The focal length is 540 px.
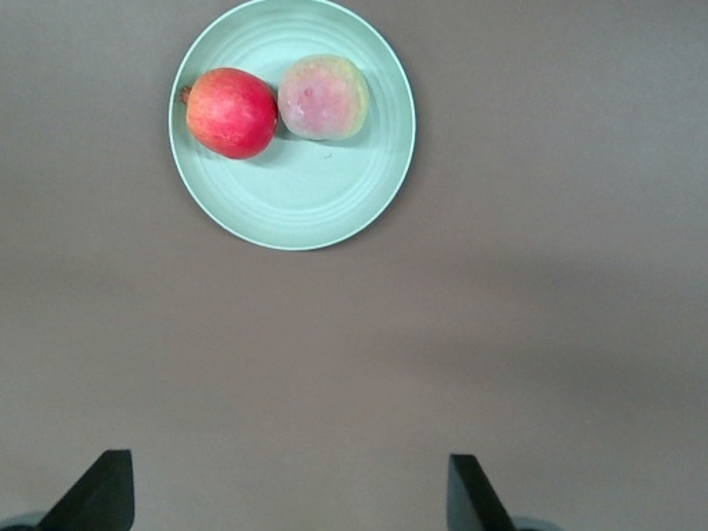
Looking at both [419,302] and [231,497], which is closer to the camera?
[419,302]

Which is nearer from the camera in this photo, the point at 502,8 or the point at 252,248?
the point at 502,8

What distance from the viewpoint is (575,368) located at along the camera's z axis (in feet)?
1.87

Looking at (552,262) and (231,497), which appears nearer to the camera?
(552,262)

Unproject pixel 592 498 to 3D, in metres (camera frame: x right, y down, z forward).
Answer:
(0.270, 0.264, 0.611)

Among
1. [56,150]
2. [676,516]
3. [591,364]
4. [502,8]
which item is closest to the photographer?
[502,8]

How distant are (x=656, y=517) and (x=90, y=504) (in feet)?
2.23

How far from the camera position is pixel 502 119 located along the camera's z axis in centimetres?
50.6

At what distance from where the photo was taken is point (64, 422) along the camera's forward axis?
1.986ft

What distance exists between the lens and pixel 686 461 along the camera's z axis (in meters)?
0.59

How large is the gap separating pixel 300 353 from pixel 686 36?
18.44 inches

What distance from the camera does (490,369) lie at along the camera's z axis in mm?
572

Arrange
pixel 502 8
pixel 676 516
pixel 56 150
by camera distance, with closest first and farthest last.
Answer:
pixel 502 8 < pixel 56 150 < pixel 676 516

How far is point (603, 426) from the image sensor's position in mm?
586

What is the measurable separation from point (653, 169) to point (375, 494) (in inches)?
17.77

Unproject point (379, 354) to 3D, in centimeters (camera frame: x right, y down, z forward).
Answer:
(2.7, 9.5, 57.1)

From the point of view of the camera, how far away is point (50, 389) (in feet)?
1.95

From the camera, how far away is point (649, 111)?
0.50 meters

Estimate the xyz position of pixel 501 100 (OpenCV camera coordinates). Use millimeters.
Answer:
(136, -153, 501)

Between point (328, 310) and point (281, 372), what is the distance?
0.294 feet

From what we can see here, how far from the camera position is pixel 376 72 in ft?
1.60

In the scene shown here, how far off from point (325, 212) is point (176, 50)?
0.21 meters

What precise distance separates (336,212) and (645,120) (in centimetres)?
29.8
